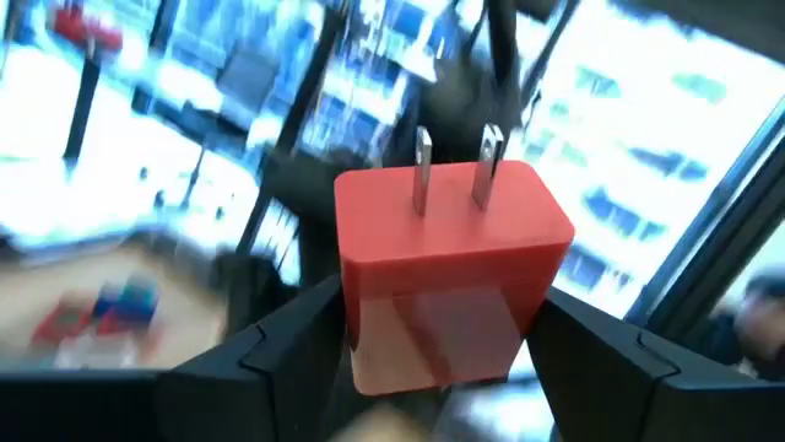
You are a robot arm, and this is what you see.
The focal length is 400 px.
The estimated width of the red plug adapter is 4.4 centimeters.
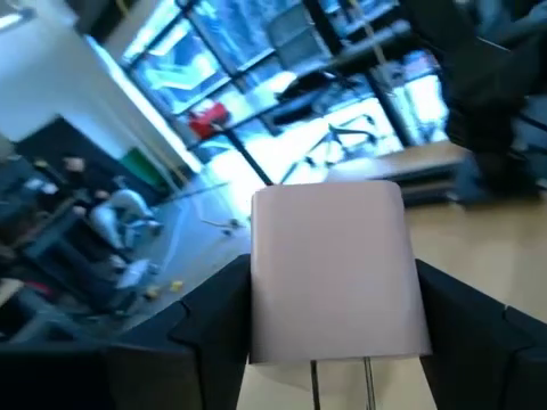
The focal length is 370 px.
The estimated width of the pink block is 4.0 centimeters.
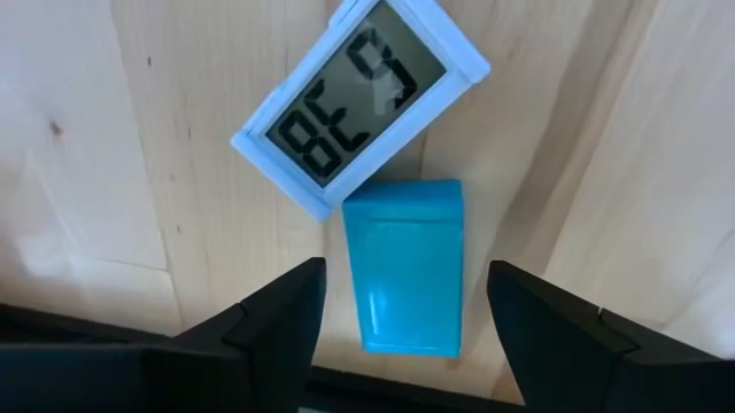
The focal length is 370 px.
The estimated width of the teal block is 3.2 centimeters.
